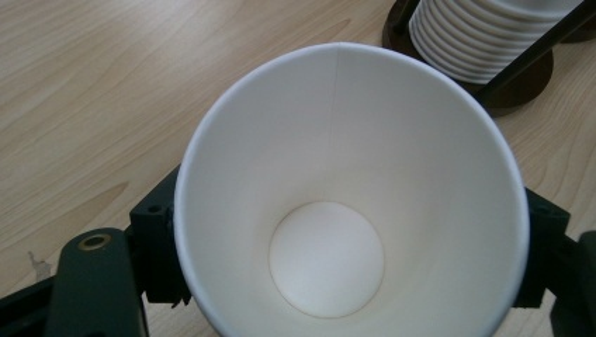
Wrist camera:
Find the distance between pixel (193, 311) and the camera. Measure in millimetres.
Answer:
Close to 140 millimetres.
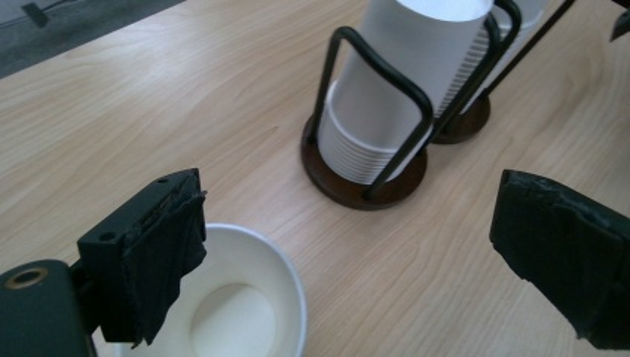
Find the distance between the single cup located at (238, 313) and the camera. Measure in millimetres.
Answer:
Close to 211 millimetres.
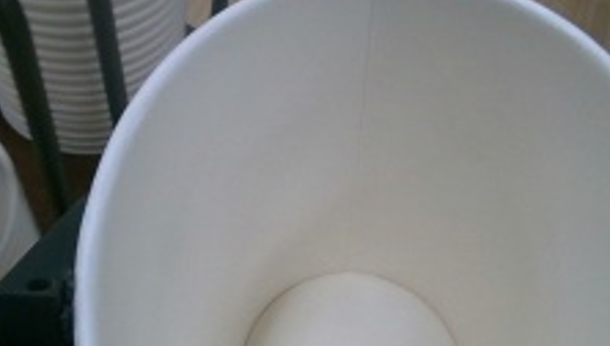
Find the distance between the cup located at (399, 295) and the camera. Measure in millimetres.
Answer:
Close to 124 millimetres.
